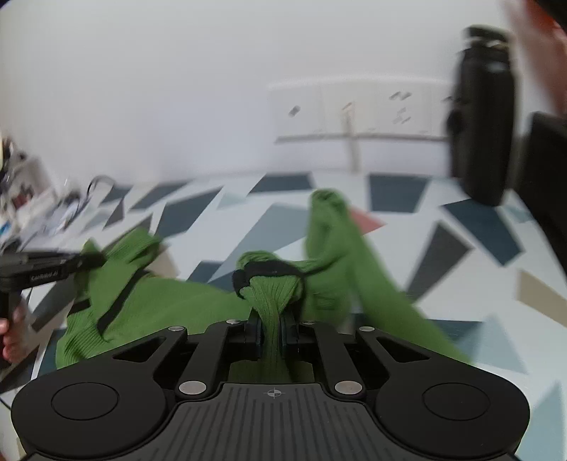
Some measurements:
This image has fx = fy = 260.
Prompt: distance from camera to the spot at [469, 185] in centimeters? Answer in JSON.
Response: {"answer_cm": 29.7}

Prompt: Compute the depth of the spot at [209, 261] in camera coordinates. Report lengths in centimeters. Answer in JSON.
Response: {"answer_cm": 29.9}

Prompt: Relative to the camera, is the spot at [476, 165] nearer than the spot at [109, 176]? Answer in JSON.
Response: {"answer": true}

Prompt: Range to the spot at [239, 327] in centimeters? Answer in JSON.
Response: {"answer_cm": 9.7}

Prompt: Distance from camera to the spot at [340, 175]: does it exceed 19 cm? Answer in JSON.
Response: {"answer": true}

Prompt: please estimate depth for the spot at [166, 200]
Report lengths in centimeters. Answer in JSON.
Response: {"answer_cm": 46.9}

